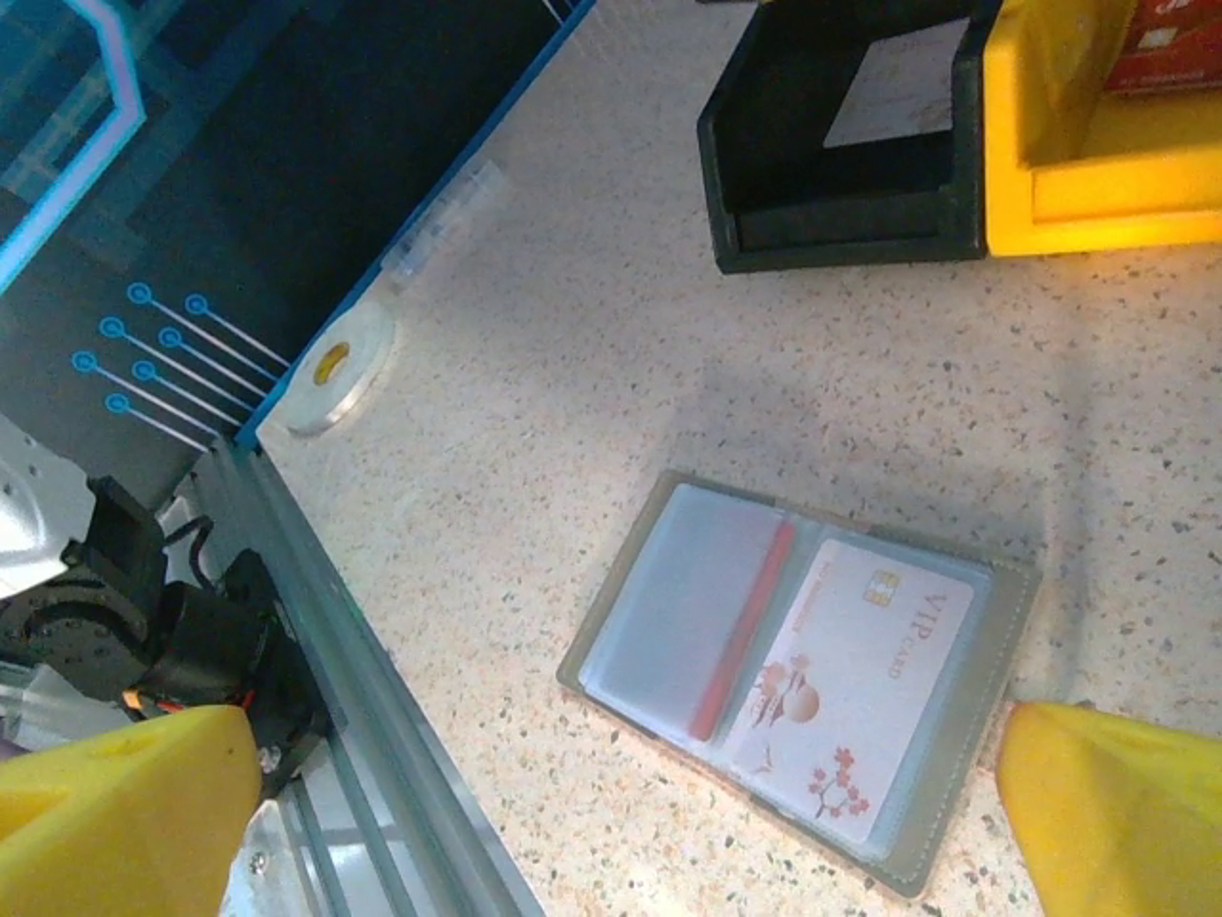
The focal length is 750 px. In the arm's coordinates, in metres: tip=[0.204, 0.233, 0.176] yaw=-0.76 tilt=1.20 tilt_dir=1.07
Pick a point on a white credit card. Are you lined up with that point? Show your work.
White credit card: pixel (825, 725)
Going straight down, the gripper lands at: (963, 900)
Gap right in the picture ≈ -0.026 m
Gap up in the picture ≈ 0.051 m
Picture right, in the arm's axes = (cos(yaw), sin(yaw)) = (cos(-0.76), sin(-0.76)) = (0.725, -0.689)
Picture up, in the arm's axes = (-sin(yaw), cos(yaw)) = (0.689, 0.725)
Move = gap right · picture right + gap up · picture up = -0.026 · (0.725, -0.689) + 0.051 · (0.689, 0.725) = (0.016, 0.055) m
Goal = tip + move = (0.204, 0.233) + (0.016, 0.055) = (0.220, 0.288) m
Distance to move = √(0.016² + 0.055²) = 0.057 m
Lined up (within 0.02 m)? 0.057 ≥ 0.02, so no
